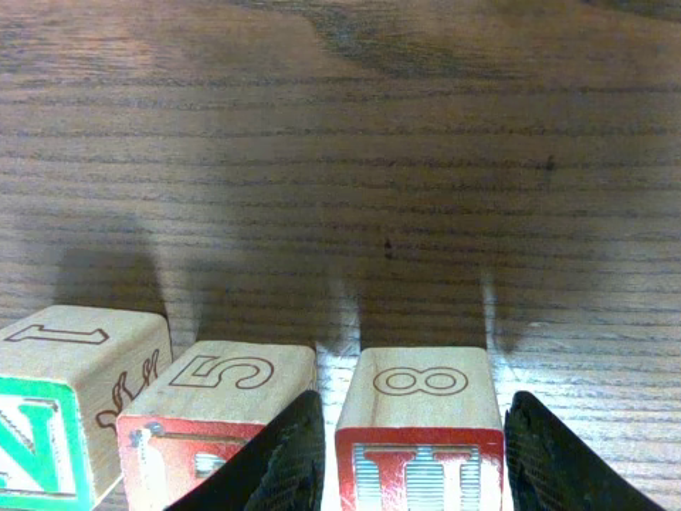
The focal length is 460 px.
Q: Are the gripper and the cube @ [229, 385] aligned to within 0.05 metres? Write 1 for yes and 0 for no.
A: 1
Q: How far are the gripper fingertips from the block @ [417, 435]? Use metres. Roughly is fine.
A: 0.02 metres
